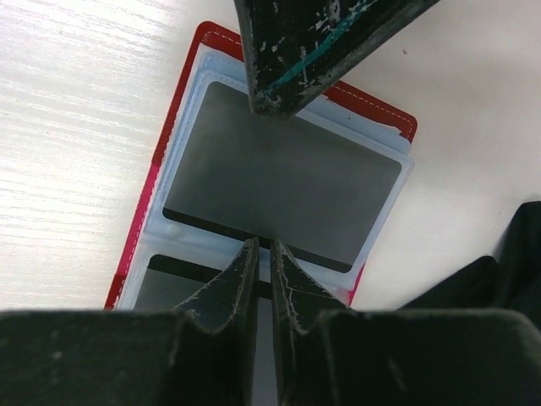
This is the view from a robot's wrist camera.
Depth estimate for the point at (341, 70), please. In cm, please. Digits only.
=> 9.0
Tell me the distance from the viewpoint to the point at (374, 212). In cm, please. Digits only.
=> 16.0
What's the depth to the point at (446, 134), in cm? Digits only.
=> 17.8
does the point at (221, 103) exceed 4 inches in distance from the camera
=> Yes.
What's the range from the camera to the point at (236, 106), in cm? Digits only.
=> 13.5
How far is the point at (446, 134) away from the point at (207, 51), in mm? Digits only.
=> 119
